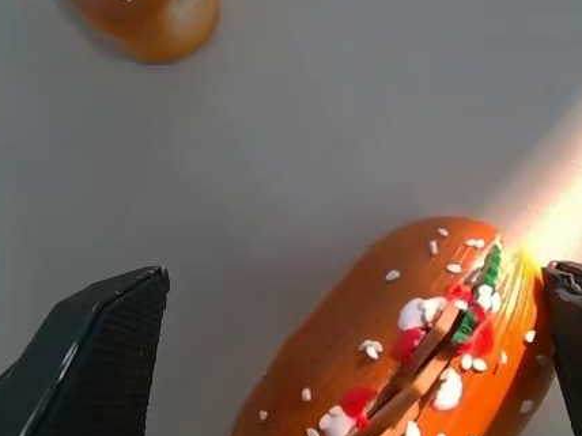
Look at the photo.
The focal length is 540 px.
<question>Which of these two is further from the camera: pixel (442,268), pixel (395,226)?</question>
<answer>pixel (395,226)</answer>
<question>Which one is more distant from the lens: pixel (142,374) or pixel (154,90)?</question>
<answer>pixel (154,90)</answer>
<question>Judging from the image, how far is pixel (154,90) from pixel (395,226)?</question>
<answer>80 millimeters</answer>
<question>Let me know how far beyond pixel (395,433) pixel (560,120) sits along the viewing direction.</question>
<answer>51 millimeters</answer>
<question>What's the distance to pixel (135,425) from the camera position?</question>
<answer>85 millimeters</answer>
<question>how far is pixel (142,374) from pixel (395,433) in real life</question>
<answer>42 millimeters</answer>
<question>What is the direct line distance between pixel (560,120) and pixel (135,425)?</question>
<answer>122 millimeters</answer>
